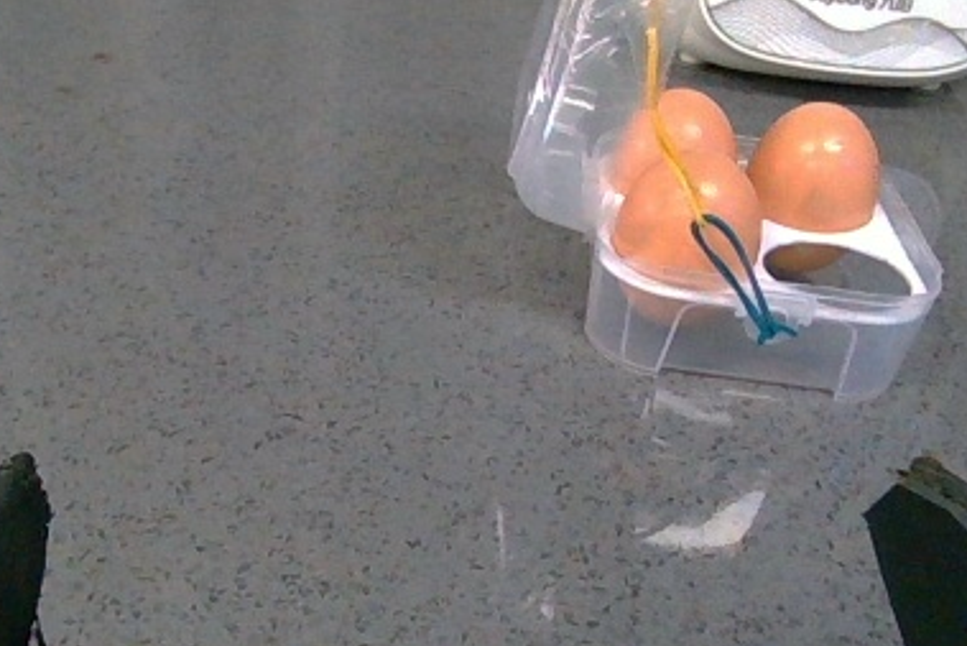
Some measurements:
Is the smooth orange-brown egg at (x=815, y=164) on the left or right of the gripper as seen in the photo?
right

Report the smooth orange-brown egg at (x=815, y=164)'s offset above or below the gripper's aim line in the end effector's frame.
0.060 m down

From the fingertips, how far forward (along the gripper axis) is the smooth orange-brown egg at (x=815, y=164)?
0.221 m

